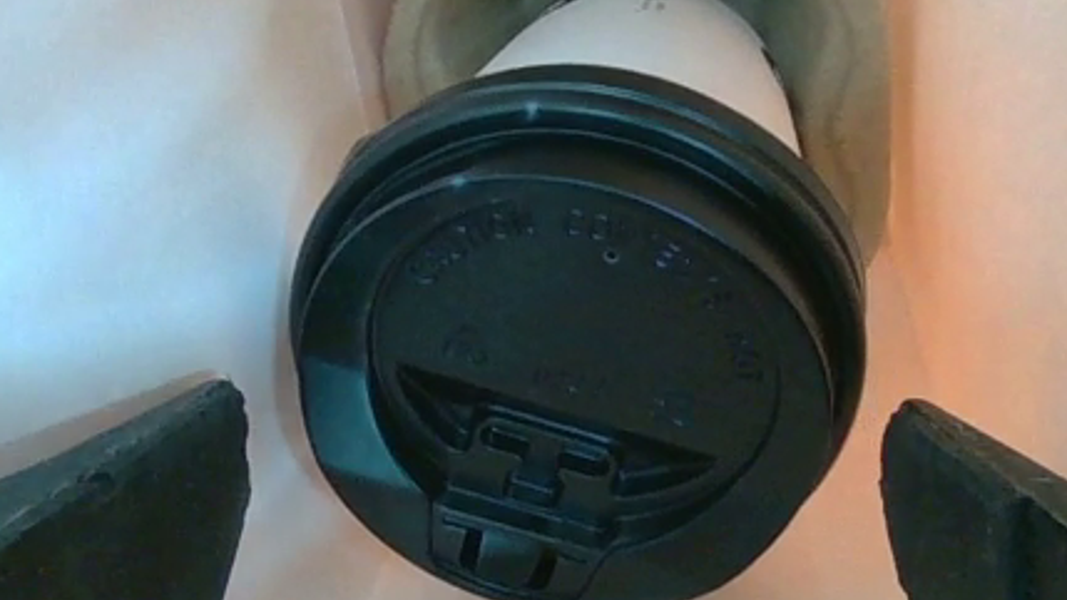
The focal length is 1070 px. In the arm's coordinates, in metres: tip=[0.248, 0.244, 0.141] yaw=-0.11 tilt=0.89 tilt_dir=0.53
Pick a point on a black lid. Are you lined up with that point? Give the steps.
Black lid: at (580, 270)
Spot straight below the gripper: (561, 411)
Offset right in the picture ≈ 0.002 m
Offset up in the picture ≈ 0.021 m
Picture right, in the arm's axes = (cos(yaw), sin(yaw)) = (cos(-0.11), sin(-0.11)) = (0.994, -0.110)
Picture up, in the arm's axes = (-sin(yaw), cos(yaw)) = (0.110, 0.994)
Move = offset right · picture right + offset up · picture up = 0.002 · (0.994, -0.110) + 0.021 · (0.110, 0.994) = (0.004, 0.021) m
New position = tip + move = (0.248, 0.244) + (0.004, 0.021) = (0.252, 0.265) m
Distance to move = √(0.004² + 0.021²) = 0.021 m
Lined up (within 0.02 m)? 0.021 ≥ 0.02, so no
